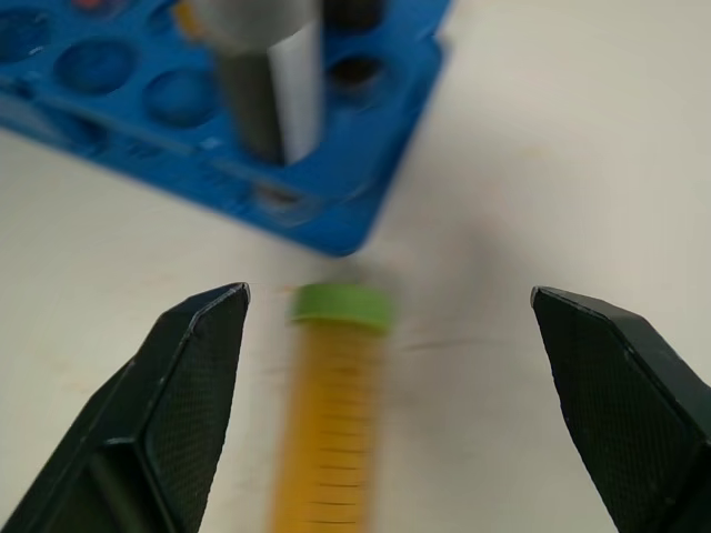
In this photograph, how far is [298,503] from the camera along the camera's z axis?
13.2cm

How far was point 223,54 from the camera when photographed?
0.106 m

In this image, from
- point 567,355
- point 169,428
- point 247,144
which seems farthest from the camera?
point 247,144

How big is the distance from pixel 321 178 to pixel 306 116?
22 mm

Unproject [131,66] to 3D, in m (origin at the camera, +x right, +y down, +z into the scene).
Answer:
(-0.080, -0.073, 0.158)

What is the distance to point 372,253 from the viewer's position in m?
0.186

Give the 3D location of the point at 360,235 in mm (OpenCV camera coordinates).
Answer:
(4, -13, 185)

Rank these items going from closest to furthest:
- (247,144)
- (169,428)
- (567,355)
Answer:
(169,428) < (567,355) < (247,144)

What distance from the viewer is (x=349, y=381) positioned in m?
0.142

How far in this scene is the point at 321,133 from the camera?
149 millimetres

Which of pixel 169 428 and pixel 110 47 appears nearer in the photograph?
pixel 169 428

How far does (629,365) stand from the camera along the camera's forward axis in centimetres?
6.7

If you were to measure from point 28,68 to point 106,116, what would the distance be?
0.037 meters

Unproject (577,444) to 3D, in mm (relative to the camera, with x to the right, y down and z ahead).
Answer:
(41, 33, 80)

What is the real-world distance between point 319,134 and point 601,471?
4.74 inches

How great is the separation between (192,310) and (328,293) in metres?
0.076

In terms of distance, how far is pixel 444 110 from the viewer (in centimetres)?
21.4

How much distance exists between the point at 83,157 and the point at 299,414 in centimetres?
15.0

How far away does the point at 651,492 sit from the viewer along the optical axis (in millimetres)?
62

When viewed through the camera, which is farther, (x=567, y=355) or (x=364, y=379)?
(x=364, y=379)

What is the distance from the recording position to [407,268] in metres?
0.183

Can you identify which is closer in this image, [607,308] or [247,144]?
[607,308]
